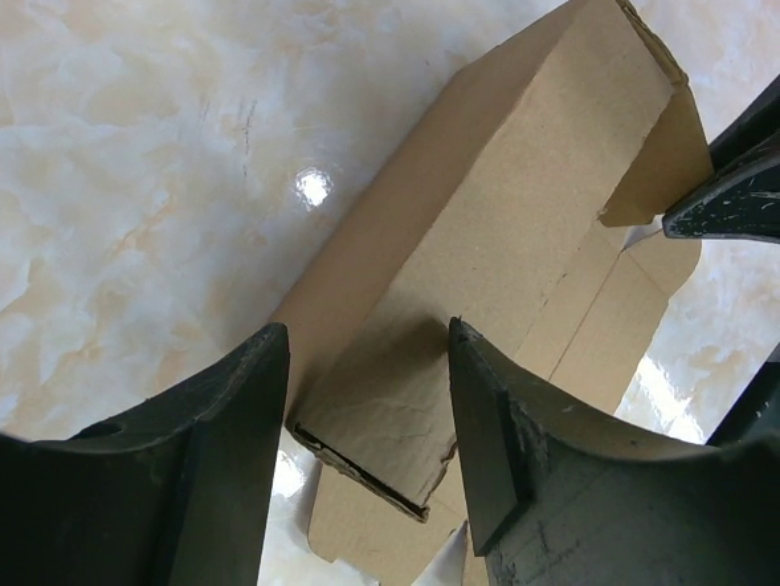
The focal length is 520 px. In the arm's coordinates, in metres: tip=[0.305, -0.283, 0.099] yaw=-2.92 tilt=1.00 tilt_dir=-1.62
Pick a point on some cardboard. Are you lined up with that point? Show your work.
Cardboard: pixel (566, 135)
Going straight down, the gripper lands at: (366, 335)
Error right in the picture ≈ 0.067 m
Error up in the picture ≈ 0.064 m
Picture right, in the arm's axes = (cos(yaw), sin(yaw)) = (cos(-2.92), sin(-2.92)) = (-0.976, -0.220)
Picture up, in the arm's axes = (-sin(yaw), cos(yaw)) = (0.220, -0.976)
Move = error right × picture right + error up × picture up = 0.067 × (-0.976, -0.220) + 0.064 × (0.220, -0.976) = (-0.051, -0.077) m
Target = tip + move = (0.305, -0.283) + (-0.051, -0.077) = (0.254, -0.360) m
Distance to move = √((-0.051)² + (-0.077)²) = 0.092 m
Lined up (within 0.02 m)? 0.092 ≥ 0.02, so no
